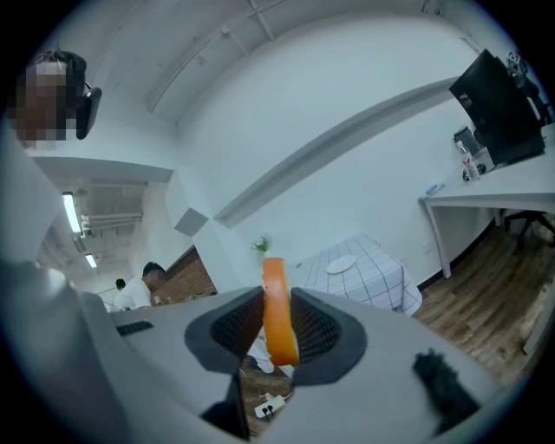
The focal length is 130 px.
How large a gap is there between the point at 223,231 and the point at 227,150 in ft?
2.509

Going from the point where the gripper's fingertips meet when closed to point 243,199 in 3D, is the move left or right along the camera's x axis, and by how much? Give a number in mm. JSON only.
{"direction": "left", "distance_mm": 314}

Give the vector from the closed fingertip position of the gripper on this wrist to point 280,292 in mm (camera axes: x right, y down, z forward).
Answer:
(9, 9, -2)

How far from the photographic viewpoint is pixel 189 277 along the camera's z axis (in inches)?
68.24

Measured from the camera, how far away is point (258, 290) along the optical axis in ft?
0.324

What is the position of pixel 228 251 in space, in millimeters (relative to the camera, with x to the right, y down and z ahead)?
(-457, 279, 1141)

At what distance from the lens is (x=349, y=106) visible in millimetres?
682

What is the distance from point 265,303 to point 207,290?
2012 mm

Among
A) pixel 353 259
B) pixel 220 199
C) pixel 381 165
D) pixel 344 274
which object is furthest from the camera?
pixel 220 199

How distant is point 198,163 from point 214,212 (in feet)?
1.960

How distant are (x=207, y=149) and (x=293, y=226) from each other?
115.9 cm

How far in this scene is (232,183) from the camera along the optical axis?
1059mm

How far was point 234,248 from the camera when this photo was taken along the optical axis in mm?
1210

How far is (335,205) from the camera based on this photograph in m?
0.931

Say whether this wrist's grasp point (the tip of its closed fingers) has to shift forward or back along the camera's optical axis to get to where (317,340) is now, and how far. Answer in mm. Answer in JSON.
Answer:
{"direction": "back", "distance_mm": 40}

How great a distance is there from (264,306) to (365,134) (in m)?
1.215

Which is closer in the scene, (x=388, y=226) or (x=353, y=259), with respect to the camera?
(x=353, y=259)

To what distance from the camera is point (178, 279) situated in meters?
1.890

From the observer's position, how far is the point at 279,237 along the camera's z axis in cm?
111.2

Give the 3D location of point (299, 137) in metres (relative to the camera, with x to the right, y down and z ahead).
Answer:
(0.151, -0.591, 0.832)

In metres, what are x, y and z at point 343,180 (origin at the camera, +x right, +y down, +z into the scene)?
(0.486, -0.296, 0.891)

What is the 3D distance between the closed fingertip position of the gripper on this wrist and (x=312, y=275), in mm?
642

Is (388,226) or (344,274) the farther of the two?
(388,226)

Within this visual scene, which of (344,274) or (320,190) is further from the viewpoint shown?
(320,190)

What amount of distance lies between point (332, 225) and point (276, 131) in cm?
83.9

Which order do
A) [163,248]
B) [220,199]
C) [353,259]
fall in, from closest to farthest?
[353,259], [220,199], [163,248]

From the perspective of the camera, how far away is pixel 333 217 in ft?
3.095
